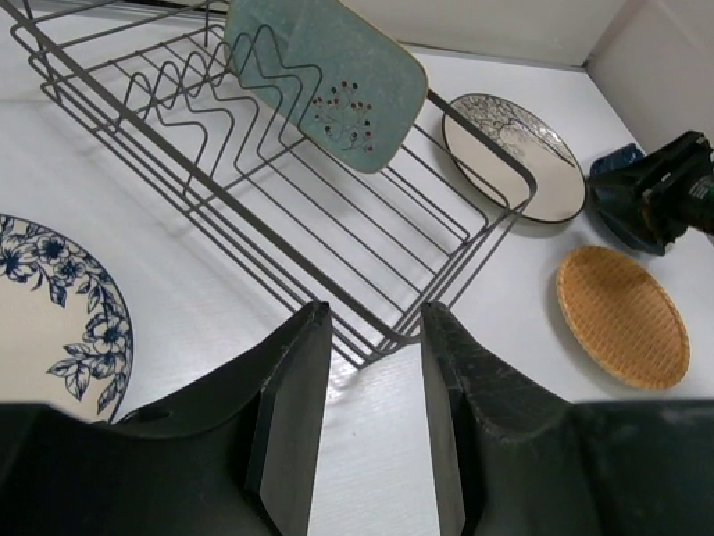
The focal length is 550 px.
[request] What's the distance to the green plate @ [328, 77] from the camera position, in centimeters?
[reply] roughly 51 cm
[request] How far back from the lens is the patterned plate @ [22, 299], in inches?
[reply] roughly 15 in
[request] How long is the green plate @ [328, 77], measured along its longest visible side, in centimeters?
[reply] roughly 21 cm
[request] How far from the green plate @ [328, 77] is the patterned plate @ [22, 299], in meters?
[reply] roughly 0.31 m
